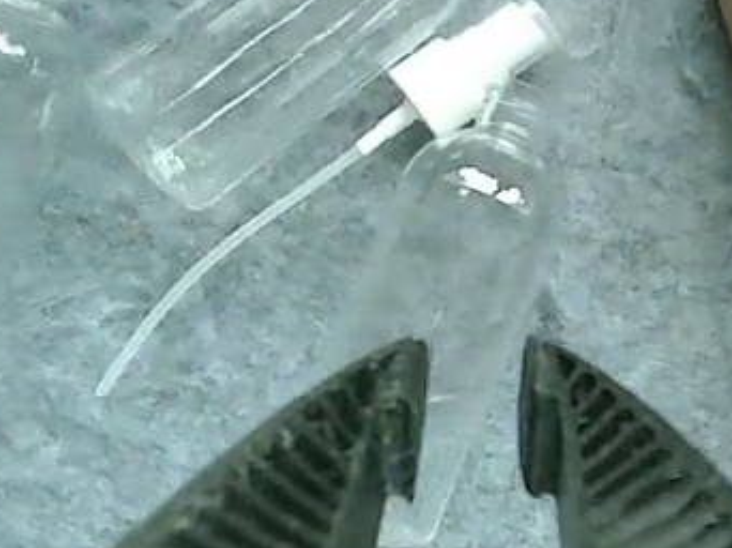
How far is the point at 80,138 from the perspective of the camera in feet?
0.875

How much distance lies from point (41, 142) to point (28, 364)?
0.058m

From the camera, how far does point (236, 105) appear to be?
262mm

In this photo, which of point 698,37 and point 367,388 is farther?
point 698,37

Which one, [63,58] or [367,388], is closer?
[367,388]

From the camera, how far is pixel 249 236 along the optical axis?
10.29 inches

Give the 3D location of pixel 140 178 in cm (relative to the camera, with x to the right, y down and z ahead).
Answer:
(-5.9, -2.5, 26.5)

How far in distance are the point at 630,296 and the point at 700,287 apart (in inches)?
0.74

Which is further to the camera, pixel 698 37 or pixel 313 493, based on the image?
pixel 698 37

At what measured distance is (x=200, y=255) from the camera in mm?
262

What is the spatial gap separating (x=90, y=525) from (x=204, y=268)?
2.76 inches

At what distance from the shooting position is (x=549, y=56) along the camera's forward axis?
25.2 centimetres

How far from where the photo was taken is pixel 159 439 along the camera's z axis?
0.263 meters

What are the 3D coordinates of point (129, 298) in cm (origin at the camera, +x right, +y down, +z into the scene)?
(-6.1, 0.6, 26.4)

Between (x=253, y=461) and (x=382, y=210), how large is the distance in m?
0.162

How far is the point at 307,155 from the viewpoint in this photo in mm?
260

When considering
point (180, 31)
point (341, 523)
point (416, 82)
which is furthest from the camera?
point (180, 31)

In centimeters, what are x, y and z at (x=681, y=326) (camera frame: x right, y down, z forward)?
(8.3, 1.4, 24.7)

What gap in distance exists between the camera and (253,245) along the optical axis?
26.1 cm

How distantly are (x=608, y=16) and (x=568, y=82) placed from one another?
0.022 m

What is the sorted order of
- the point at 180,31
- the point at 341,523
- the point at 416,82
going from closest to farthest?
the point at 341,523
the point at 416,82
the point at 180,31

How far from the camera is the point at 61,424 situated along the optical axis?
266 millimetres

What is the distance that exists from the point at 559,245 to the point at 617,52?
55mm
